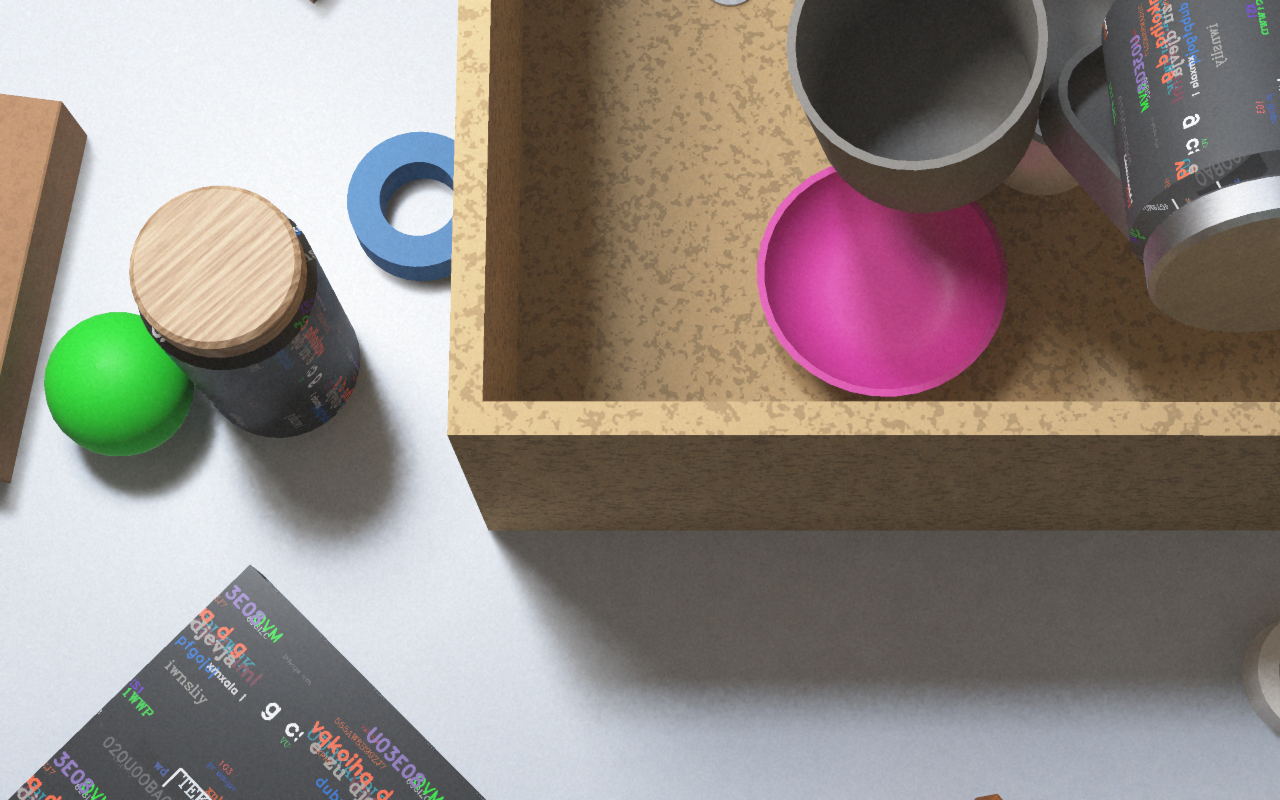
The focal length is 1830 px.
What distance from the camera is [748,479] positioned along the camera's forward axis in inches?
25.07

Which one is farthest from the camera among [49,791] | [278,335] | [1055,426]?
[49,791]

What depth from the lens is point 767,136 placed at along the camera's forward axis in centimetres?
77.3

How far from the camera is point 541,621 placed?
2.382 feet

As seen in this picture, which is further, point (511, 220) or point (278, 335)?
point (511, 220)

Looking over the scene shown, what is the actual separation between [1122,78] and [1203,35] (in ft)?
0.110

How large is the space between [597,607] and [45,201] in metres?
0.275

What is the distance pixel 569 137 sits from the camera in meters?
0.773

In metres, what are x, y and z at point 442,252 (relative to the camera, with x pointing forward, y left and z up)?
(0.743, 0.080, 0.060)

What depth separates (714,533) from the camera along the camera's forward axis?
735 millimetres

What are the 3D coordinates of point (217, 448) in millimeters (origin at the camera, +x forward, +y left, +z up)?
(742, 171, -20)

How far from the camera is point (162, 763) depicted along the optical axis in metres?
0.686

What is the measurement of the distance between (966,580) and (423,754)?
224 mm

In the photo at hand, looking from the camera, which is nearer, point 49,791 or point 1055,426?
point 1055,426

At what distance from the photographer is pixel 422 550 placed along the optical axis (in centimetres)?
73.3

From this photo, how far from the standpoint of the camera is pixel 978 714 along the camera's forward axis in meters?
0.718
